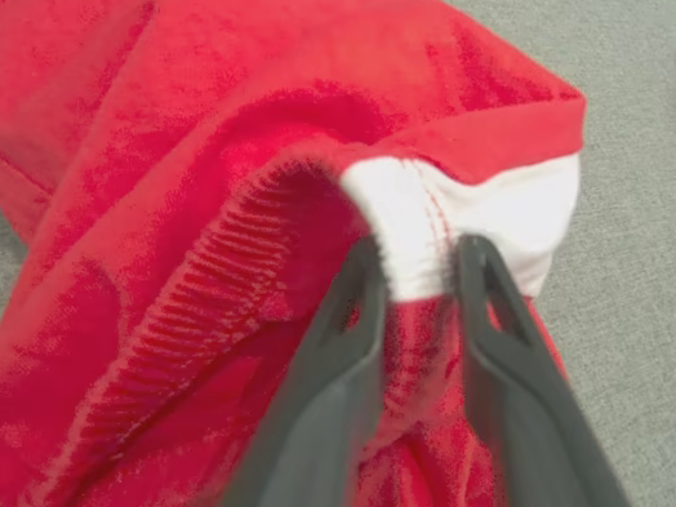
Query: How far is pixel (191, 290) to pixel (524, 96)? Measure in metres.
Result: Best guess: 0.082 metres.
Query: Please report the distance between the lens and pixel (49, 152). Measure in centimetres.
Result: Around 13.6 centimetres.
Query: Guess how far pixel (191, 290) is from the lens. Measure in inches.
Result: Roughly 3.8 inches from the viewpoint.
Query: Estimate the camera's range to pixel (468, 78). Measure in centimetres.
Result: Looks like 13.1 centimetres.
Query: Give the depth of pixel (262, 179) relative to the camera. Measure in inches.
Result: Roughly 3.6 inches.
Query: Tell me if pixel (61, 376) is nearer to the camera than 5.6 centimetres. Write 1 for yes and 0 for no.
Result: 0
